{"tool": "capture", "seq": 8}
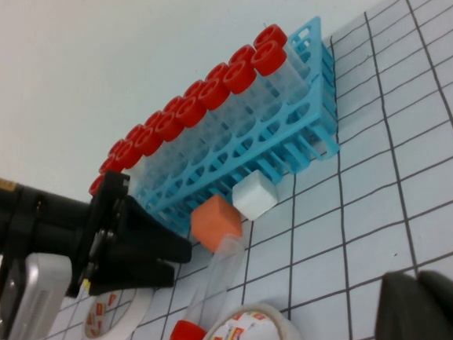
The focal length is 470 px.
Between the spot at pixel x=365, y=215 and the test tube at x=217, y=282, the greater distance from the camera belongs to the test tube at x=217, y=282.
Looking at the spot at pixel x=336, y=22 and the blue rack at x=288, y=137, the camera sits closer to the blue rack at x=288, y=137.
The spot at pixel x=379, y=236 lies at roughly 32.5 centimetres from the camera.
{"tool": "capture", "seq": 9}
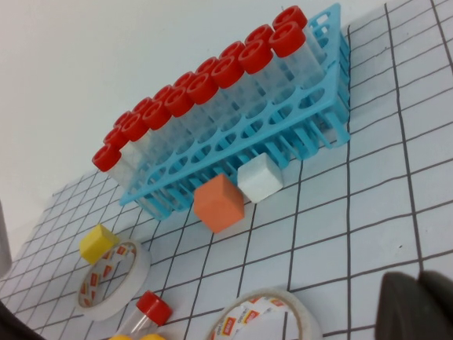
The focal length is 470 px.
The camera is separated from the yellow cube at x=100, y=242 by 50.8 centimetres.
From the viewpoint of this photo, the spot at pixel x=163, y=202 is 50.7 centimetres away.
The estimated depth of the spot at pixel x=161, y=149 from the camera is 49.5 centimetres.
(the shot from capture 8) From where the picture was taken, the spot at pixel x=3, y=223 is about 31.7 centimetres away.
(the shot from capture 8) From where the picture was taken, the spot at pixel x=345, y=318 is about 30.0 centimetres away.
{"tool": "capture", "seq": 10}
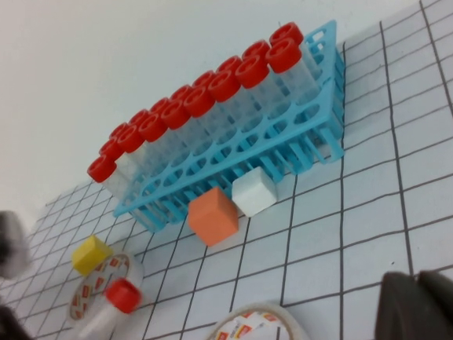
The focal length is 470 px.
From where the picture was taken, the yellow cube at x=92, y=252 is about 50.6 centimetres away.
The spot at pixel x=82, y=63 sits 65.3 centimetres from the camera.
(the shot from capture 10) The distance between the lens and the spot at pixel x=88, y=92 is 68.1 centimetres.
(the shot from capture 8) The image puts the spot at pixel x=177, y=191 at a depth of 48.1 centimetres.
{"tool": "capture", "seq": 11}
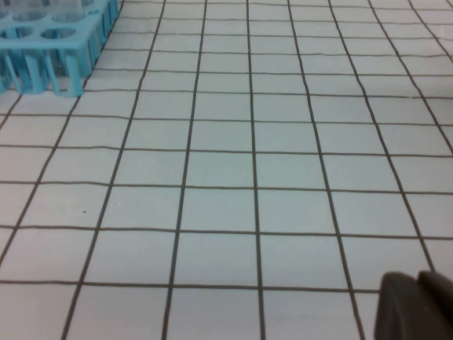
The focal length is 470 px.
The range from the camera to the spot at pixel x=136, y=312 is 23.5 centimetres.
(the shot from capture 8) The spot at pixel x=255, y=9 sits 57.1 centimetres from the camera.
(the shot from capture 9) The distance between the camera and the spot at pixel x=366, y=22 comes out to 54.0 centimetres.
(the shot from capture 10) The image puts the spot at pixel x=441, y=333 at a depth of 8.3 centimetres.
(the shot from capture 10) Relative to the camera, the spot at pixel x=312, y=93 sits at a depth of 42.2 centimetres.
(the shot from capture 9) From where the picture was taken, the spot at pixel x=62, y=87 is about 69.1 centimetres away.
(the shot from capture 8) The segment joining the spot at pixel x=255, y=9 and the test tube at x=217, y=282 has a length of 33.4 centimetres.
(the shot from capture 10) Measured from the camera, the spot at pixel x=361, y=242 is 33.5 centimetres away.
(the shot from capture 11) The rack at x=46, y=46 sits 34.3 centimetres from the camera.
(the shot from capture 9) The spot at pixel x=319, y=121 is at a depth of 41.2 centimetres.
